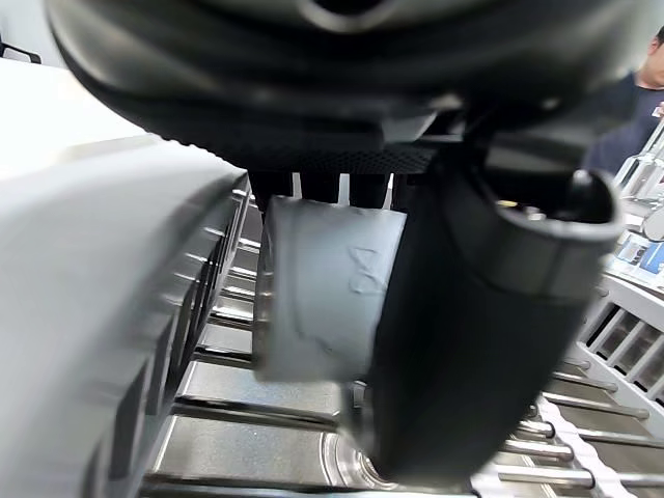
Which of the cup seen at (327, 280) and the spot at pixel (578, 367) is at the front, depth-wise?
Answer: The cup seen at (327, 280).
Determine the distance from the cup seen at (327, 280) to the spot at pixel (305, 312). Write numbers in words.
Answer: One centimetre.
How far is the spot at pixel (120, 263) from me, looking through this camera? Write numbers in words.
Answer: Seven centimetres.
